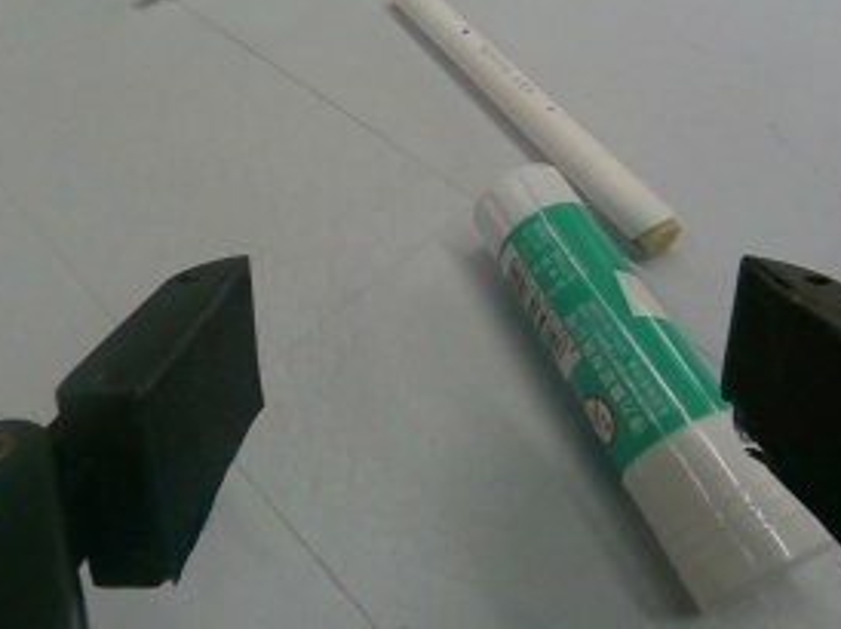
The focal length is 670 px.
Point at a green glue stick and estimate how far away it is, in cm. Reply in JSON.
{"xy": [738, 529], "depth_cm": 11.1}
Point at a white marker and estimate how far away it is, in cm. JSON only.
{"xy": [633, 207], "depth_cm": 17.4}
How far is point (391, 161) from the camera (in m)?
0.200
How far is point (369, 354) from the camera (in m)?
0.159
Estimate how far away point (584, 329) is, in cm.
13.6
